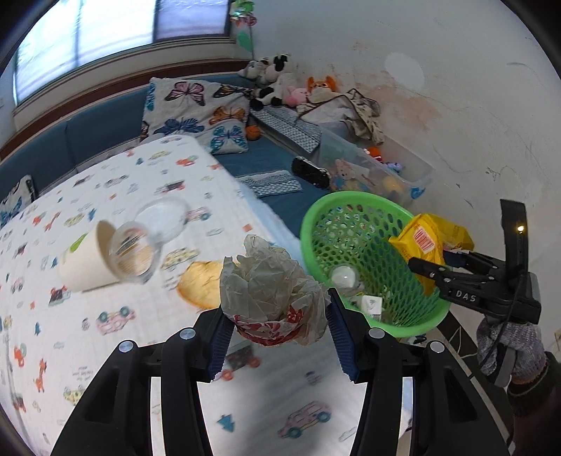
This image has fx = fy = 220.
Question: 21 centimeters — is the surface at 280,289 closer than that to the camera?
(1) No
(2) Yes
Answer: (2)

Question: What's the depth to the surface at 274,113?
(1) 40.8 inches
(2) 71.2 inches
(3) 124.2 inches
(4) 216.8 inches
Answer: (1)

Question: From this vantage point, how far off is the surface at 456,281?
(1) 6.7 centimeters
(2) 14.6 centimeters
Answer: (2)

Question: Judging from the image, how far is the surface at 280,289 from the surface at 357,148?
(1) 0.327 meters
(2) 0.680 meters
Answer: (2)

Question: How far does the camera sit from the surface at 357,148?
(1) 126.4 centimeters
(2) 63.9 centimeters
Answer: (2)

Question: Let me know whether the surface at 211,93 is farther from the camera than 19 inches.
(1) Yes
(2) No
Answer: (1)

